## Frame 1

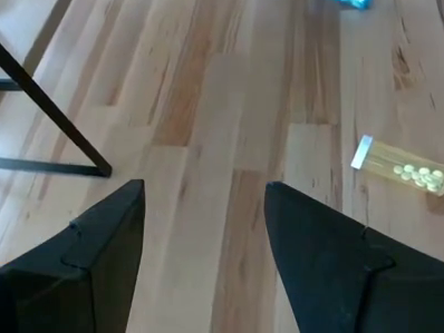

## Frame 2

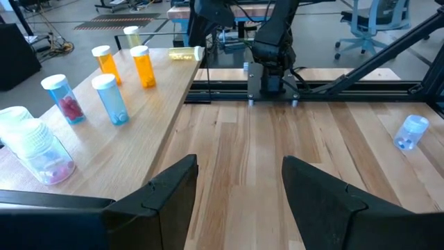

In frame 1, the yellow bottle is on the right.
